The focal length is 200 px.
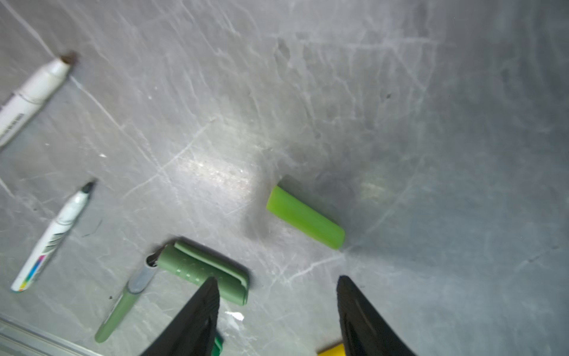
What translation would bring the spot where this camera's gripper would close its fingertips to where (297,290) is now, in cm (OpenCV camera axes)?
(1.1, 1.8, 3.0)

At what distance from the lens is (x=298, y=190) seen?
102 millimetres

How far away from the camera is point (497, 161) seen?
0.276ft

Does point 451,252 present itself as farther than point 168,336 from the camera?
Yes

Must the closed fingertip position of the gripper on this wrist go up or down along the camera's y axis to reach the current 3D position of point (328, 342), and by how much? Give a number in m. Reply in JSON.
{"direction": "down", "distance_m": 0.057}

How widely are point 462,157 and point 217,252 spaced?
134 millimetres

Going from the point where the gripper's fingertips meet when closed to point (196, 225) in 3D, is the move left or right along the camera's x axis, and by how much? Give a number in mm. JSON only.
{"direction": "left", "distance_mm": 50}

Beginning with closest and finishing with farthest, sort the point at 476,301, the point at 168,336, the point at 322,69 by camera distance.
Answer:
1. the point at 168,336
2. the point at 322,69
3. the point at 476,301

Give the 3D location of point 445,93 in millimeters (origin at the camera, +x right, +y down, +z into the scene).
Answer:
(66, -29, 79)

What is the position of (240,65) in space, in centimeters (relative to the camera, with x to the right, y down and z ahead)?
(-1.6, -4.4, 8.6)

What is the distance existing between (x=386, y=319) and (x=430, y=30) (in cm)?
14.2

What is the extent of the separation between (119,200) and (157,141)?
0.161 ft

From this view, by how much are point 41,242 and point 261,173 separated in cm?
15.7

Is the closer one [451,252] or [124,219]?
[451,252]

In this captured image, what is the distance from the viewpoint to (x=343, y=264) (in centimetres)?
11.3

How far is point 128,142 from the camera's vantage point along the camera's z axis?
10.7cm

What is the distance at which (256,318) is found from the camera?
139 millimetres

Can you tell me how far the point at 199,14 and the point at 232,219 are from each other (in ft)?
0.300

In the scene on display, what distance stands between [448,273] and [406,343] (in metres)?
0.056

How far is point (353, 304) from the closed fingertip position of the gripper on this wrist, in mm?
35

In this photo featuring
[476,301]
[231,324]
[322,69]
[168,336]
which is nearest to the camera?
[168,336]

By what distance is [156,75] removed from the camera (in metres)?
0.093

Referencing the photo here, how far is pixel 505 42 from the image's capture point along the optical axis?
0.071m

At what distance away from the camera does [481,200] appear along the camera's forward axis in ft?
0.296

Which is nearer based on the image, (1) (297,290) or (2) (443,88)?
(2) (443,88)

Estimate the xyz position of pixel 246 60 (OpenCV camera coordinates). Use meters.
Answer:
(-0.014, -0.045, 0.085)

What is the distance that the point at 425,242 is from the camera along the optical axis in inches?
3.99
